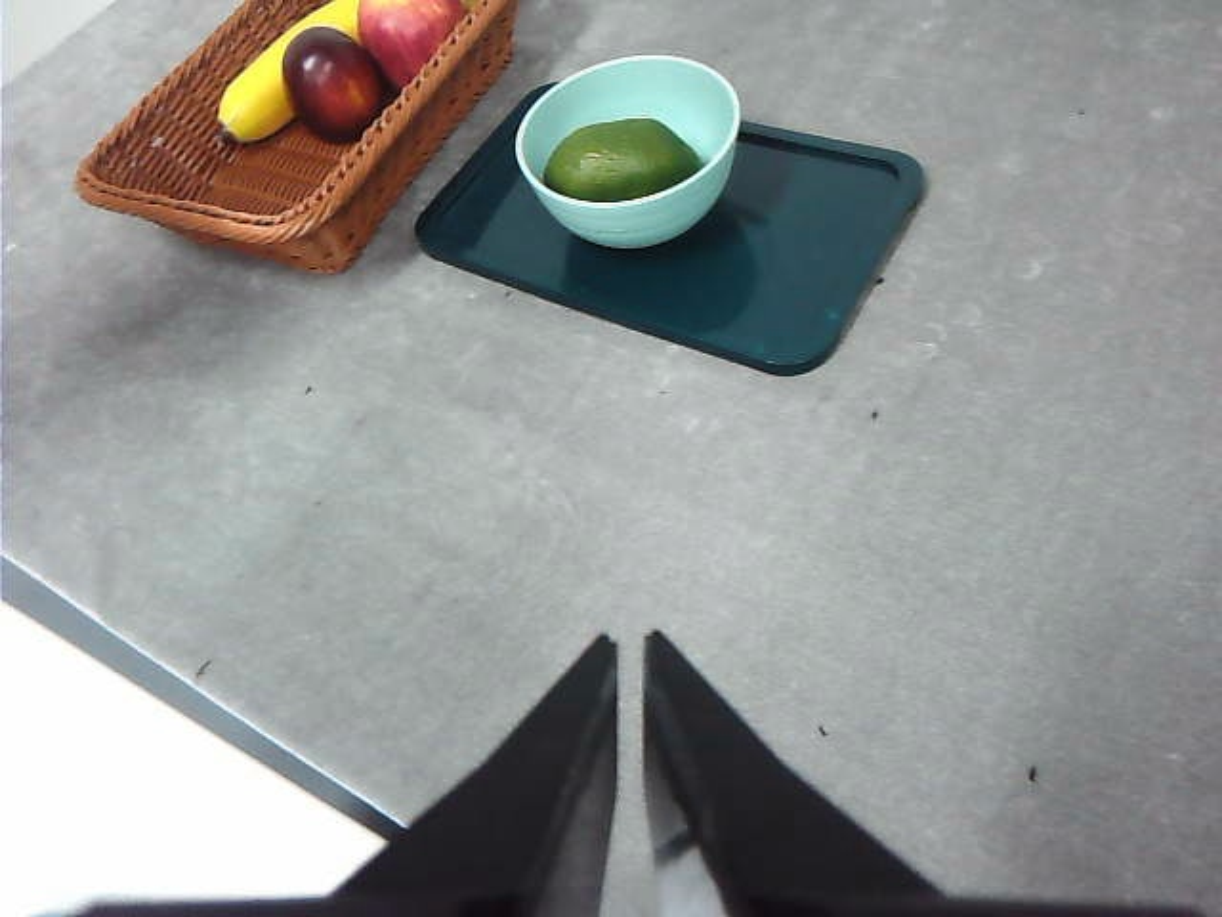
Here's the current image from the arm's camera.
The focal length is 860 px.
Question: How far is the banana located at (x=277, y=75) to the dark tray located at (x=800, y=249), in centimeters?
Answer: Roughly 36.3 centimeters.

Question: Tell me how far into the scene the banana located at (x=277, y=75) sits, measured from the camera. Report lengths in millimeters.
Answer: Roughly 564 millimeters.

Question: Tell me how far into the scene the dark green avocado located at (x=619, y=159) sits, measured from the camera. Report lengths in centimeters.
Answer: Roughly 45.6 centimeters.

